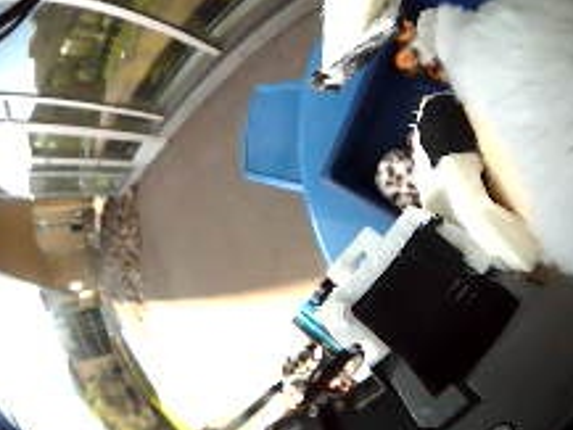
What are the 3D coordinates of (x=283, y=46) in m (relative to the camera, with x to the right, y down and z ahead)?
(-0.024, -1.242, 1.164)

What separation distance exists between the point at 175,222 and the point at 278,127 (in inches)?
82.75

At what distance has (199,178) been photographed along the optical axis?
1921mm

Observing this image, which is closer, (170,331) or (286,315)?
(286,315)

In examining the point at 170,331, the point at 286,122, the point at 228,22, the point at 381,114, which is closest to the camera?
the point at 381,114

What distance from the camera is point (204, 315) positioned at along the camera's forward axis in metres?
2.23

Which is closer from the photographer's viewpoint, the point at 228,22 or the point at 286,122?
the point at 286,122

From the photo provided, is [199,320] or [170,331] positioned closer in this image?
[199,320]

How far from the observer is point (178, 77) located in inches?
60.66

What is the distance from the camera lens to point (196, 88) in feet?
5.05

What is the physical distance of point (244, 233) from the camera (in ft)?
5.38

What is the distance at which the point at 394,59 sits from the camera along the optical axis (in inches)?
9.87

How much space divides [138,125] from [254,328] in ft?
8.55

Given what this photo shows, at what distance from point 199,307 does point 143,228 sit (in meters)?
1.89

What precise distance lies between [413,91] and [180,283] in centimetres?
297.6

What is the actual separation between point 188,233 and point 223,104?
1.44 meters

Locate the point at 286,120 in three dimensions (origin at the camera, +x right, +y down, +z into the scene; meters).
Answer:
(-0.001, -0.390, 0.768)

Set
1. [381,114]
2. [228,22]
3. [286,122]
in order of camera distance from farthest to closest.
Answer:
1. [228,22]
2. [286,122]
3. [381,114]

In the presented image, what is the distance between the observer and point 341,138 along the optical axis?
27.6 cm

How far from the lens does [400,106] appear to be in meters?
0.29

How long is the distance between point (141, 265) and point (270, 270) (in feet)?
11.55

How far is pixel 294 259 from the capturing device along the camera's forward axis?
4.581 ft

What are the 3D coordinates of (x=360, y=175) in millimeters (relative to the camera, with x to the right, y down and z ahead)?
(137, -70, 352)
